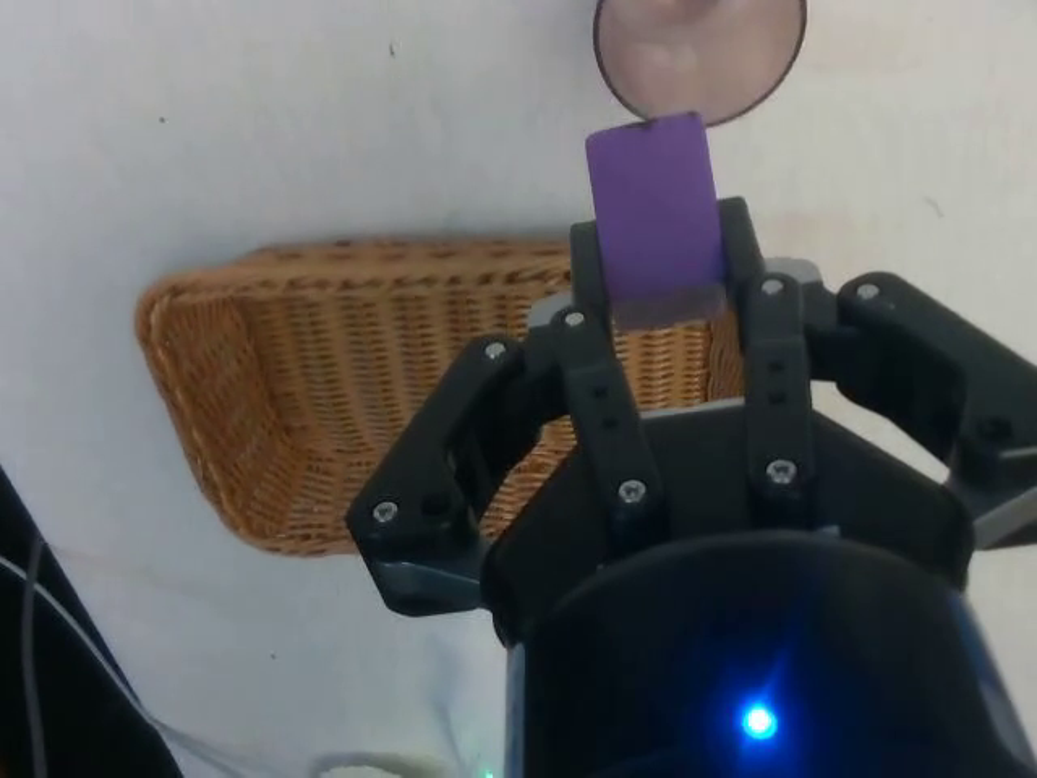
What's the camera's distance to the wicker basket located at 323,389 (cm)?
~53.3 centimeters

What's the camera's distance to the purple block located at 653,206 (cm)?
~19.9 centimeters

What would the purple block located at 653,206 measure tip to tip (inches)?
~1.6 inches

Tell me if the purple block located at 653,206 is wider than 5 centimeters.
Nope

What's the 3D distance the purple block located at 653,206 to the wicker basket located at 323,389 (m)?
~0.362 meters

